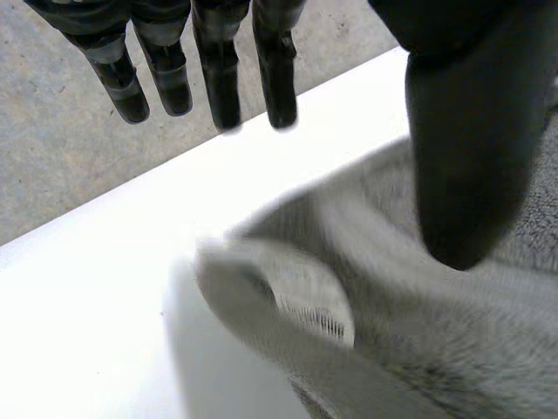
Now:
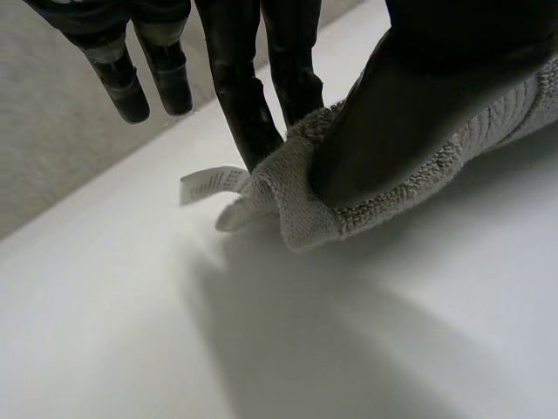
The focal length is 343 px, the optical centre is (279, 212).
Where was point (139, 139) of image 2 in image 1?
[175, 147]
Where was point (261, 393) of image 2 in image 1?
out of view
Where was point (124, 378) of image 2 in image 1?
out of view
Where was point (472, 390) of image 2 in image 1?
out of view
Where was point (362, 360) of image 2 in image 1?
out of view
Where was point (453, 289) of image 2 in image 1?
out of view
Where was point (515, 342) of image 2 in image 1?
out of view
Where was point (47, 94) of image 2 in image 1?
[83, 87]
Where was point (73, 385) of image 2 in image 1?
out of view
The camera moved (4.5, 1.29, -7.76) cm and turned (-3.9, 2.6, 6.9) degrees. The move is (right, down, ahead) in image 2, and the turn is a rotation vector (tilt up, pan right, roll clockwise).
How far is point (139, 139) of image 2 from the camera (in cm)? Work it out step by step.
In image 1: (175, 147)
Lens distortion: small
With the camera's turn undone = (175, 147) rotated by (3.9, -2.6, -6.9) degrees = (147, 136)
Parallax in x = 147 - 139 = 8 px, too small to triangulate
Depth by eye ≈ 61.7 cm
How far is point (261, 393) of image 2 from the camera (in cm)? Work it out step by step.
In image 1: out of view, so can't triangulate
Depth by eye ≈ 15.7 cm
